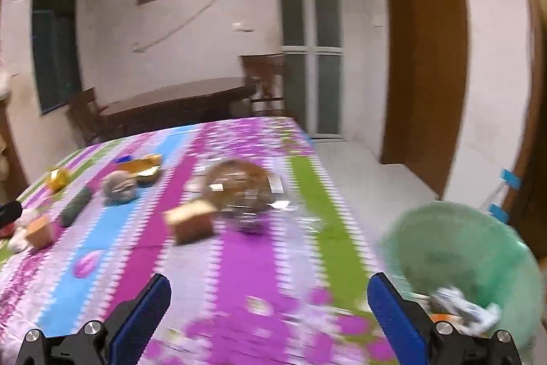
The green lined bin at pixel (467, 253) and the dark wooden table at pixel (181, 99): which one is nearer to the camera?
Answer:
Closer: the green lined bin
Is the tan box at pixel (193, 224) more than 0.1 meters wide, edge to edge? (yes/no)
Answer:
No
